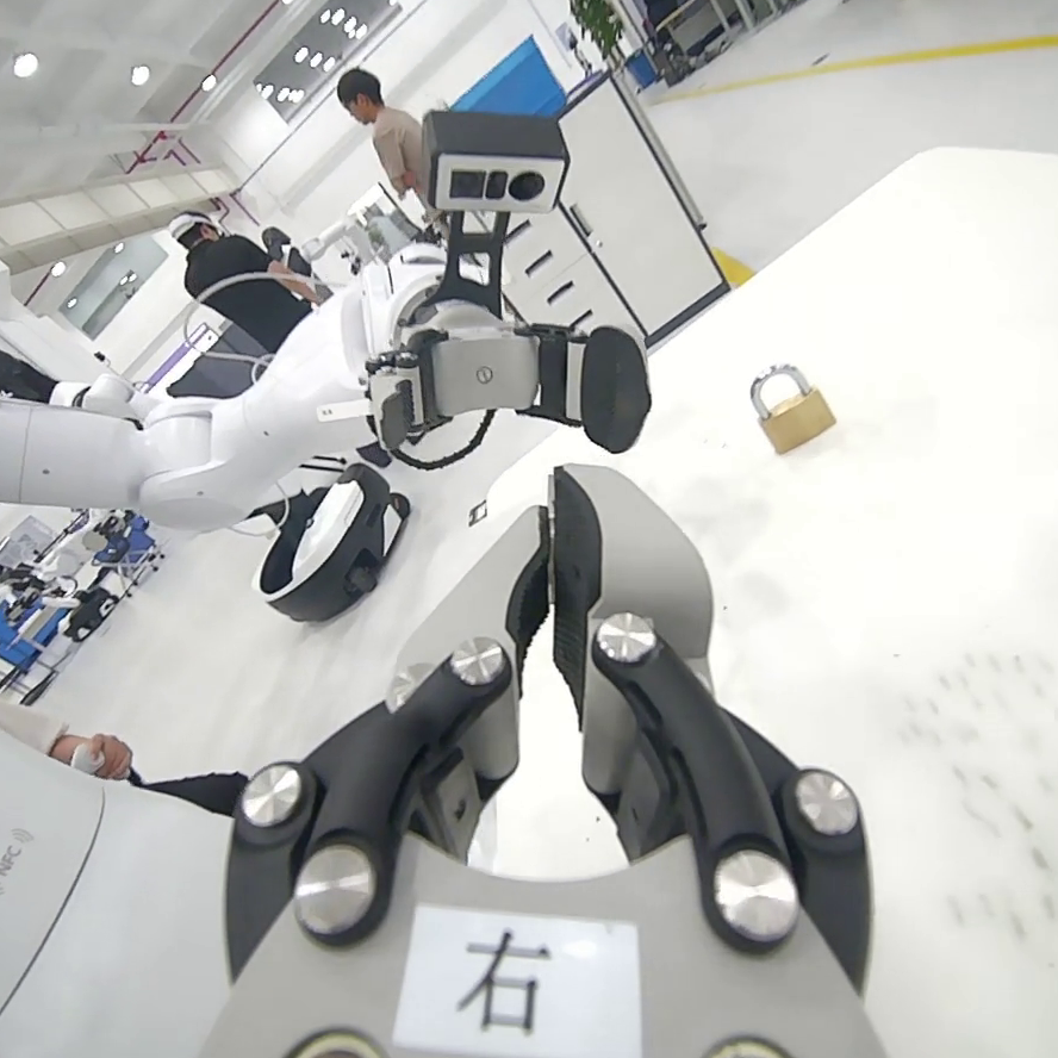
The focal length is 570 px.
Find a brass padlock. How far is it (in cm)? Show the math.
Pixel: (803, 416)
Edges: (761, 420), (815, 389)
Span in the image = sqrt((815 - 761)^2 + (420 - 389)^2) = 62 px
Real span ≈ 4.0 cm
Depth = focal length * real span / span in the image = 570 * 4.0 / 62 = 36.8 cm
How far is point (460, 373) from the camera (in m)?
0.295
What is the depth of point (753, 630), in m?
0.326
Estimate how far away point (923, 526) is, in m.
0.296
